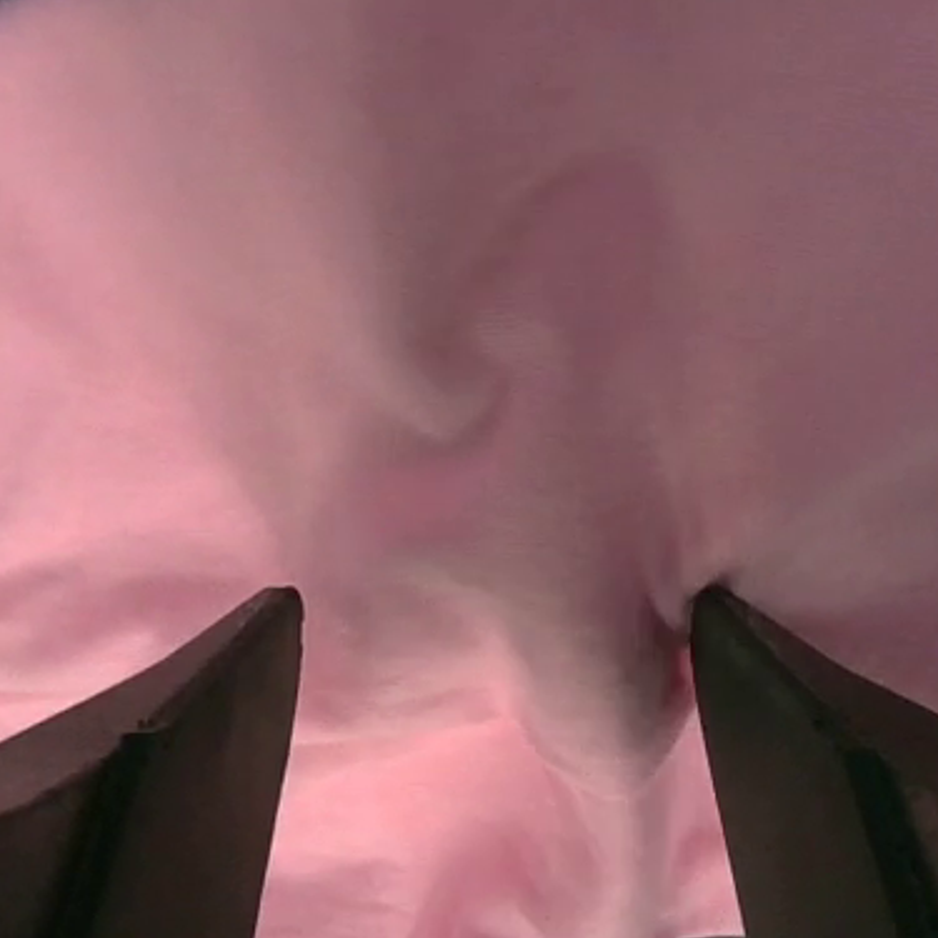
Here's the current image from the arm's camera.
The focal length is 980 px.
| the pink cloth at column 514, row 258 distance from fingertips | 2 inches |
